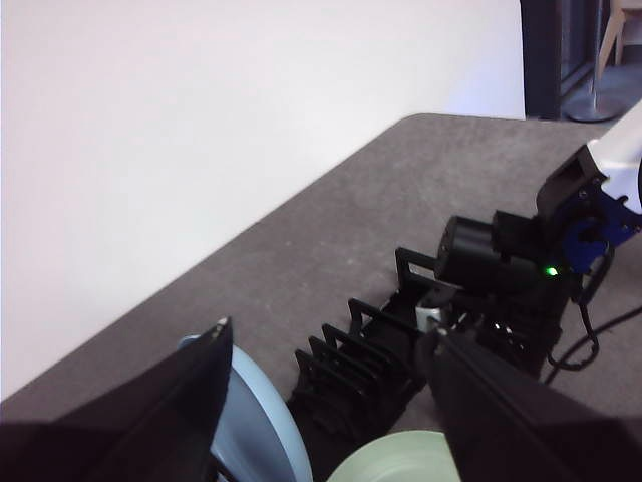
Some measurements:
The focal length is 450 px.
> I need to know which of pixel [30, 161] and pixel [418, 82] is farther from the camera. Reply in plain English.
Pixel [418, 82].
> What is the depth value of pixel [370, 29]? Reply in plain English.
That's 102.7 cm.
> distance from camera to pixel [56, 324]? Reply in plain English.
Pixel [56, 324] sits about 74.3 cm away.
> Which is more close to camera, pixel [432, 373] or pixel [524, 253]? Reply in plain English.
The nearer one is pixel [432, 373].
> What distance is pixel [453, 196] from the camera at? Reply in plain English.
That's 82.9 cm.
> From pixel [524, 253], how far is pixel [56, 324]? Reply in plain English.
approx 71.8 cm
